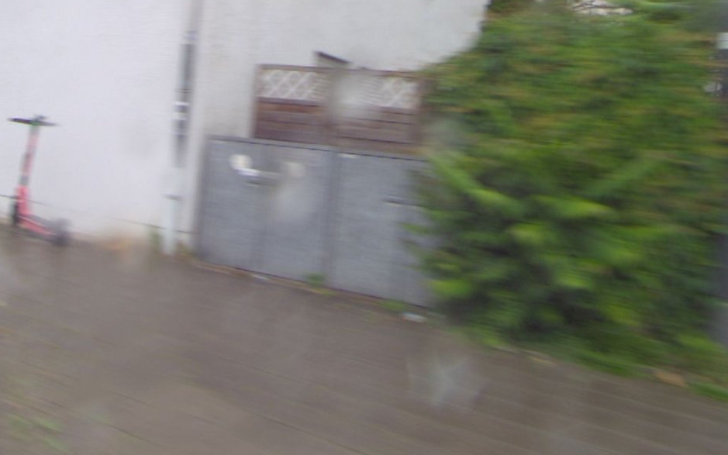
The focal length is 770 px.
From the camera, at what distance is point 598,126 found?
18.7 feet

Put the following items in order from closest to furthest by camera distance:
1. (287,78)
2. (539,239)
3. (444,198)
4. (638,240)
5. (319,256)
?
1. (539,239)
2. (638,240)
3. (444,198)
4. (319,256)
5. (287,78)

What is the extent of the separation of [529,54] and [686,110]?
110cm

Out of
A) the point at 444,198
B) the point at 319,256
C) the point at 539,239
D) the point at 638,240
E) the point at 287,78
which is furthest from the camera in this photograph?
the point at 287,78

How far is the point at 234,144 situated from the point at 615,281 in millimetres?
3616

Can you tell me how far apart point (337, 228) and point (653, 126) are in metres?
2.60

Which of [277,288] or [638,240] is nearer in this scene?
[638,240]

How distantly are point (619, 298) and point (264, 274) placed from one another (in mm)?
2972

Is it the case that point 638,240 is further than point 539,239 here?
Yes

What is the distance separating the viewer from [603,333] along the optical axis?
5969 mm

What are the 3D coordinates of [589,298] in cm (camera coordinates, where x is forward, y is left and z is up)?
(575, -154, -45)

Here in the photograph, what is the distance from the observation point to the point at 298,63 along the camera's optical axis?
29.5 feet

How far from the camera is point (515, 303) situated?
5.89 m

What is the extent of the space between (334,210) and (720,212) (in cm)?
290

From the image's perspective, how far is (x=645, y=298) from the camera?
5.94 m

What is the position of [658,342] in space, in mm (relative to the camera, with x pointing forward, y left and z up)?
(6143, -2103, -791)

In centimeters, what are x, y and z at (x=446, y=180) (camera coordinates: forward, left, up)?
(603, -61, 35)

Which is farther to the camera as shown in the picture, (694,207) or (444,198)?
(444,198)

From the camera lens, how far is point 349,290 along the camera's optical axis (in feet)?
22.4

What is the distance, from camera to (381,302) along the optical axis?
6.68 m

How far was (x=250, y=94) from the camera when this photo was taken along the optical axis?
813 cm

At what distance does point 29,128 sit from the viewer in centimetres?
827

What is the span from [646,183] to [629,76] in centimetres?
72
